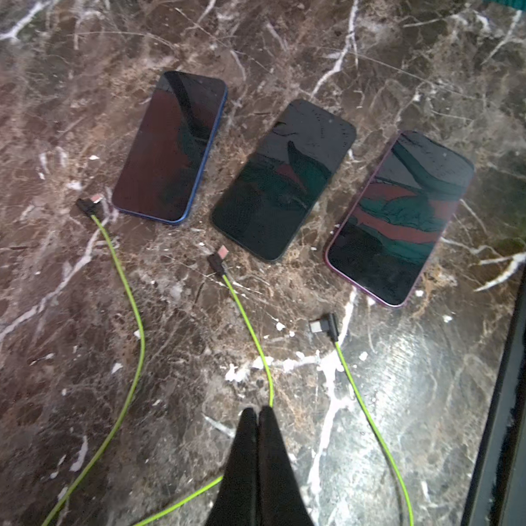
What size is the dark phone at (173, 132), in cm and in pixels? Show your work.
True size ≈ 14.6 cm
Endpoints: (146, 217), (193, 74)
Apparent size = √((193 - 146)² + (217 - 74)²) = 151 px
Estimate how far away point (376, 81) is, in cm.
30.1
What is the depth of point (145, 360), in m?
0.227
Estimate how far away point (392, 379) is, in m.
0.219
